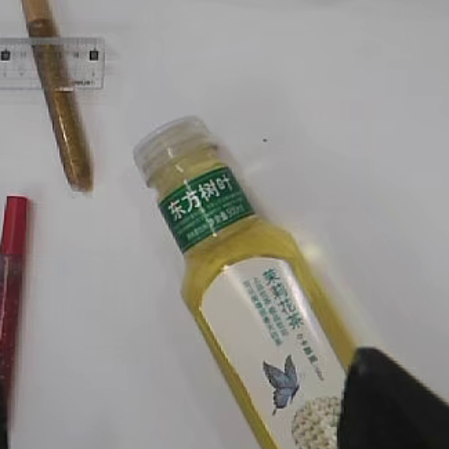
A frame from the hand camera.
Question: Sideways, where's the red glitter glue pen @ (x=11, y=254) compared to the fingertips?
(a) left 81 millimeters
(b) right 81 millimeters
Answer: (a)

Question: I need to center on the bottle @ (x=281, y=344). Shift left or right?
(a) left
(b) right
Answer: (b)

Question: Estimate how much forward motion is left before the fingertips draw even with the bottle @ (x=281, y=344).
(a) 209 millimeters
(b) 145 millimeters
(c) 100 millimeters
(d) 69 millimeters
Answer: (b)

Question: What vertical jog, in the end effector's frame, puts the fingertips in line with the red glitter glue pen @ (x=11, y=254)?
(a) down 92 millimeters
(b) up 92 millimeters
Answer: (a)

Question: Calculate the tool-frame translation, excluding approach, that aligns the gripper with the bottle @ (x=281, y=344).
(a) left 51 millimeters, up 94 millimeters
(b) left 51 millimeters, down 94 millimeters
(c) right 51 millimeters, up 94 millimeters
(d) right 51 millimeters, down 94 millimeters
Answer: (d)

